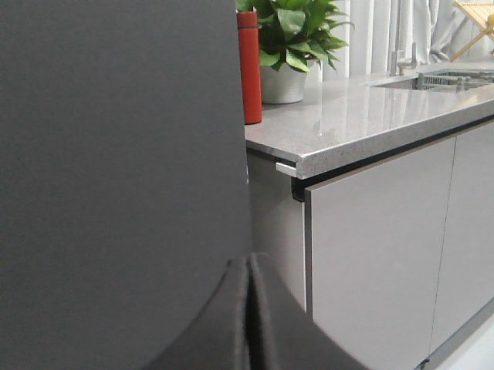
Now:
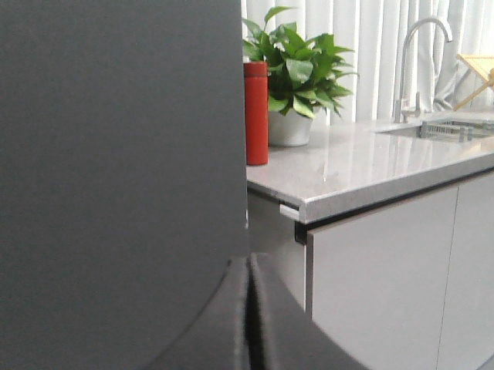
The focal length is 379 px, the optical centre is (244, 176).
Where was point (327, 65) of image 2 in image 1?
[320, 14]
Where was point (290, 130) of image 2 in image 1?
[284, 87]
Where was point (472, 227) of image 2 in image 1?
[469, 177]
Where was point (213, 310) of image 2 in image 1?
on the gripper
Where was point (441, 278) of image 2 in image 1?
[438, 229]
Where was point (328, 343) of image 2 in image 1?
on the gripper
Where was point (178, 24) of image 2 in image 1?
out of view
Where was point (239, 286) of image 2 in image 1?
on the gripper
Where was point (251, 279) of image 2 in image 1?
on the gripper
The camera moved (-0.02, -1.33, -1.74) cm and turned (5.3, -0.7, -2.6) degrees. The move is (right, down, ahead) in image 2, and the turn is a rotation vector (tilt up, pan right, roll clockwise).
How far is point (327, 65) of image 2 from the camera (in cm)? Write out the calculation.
Match in image 1: (320, 14)
Lens distortion: small
Corrected for the turn = (320, 14) rotated by (-5.3, 0.7, 2.6) degrees = (328, 57)
Disparity in y = 57 - 65 = -8 px, too small to triangulate
Depth by eye ≈ 103.6 cm
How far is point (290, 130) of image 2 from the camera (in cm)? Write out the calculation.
Match in image 1: (284, 87)
Lens distortion: small
Corrected for the turn = (284, 87) rotated by (-5.3, 0.7, 2.6) degrees = (291, 125)
Disparity in y = 125 - 130 = -5 px, too small to triangulate
Depth by eye ≈ 108.2 cm
